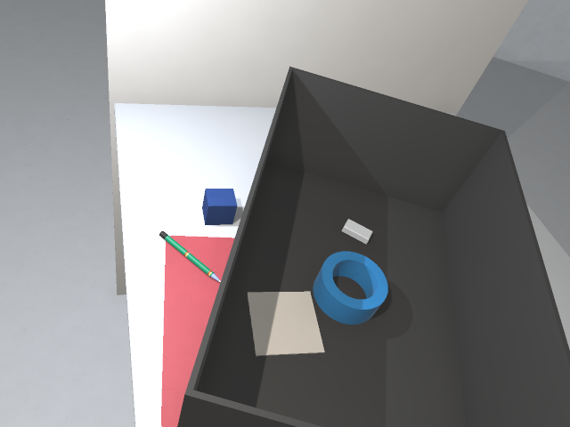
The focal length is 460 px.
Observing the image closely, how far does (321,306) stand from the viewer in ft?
2.469

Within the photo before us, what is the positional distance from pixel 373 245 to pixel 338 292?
0.186 m

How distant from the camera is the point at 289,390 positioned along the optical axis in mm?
650

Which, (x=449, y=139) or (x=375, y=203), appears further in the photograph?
(x=375, y=203)

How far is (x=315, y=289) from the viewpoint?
0.763 meters

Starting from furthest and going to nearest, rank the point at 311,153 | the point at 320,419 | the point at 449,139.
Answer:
the point at 311,153 > the point at 449,139 > the point at 320,419

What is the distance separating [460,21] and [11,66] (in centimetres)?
207.9

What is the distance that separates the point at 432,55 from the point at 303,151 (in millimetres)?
444

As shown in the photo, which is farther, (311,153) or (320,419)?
(311,153)

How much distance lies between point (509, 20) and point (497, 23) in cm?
3.1

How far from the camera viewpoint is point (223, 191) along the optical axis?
81.1cm

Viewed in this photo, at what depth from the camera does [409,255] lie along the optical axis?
884mm

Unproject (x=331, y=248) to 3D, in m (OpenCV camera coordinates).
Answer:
(0.085, 0.065, 0.848)

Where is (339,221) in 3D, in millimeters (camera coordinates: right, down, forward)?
(106, 17, 900)

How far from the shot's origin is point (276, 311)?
72.7cm

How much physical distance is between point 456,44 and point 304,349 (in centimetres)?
82.9

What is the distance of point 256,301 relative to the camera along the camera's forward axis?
73.1 centimetres

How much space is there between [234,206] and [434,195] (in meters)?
0.427

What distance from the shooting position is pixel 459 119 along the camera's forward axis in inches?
32.87

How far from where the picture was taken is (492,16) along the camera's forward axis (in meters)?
1.086

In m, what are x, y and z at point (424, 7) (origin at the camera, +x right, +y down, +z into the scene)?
(0.301, -0.446, 1.016)

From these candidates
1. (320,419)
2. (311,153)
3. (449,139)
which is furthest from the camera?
(311,153)
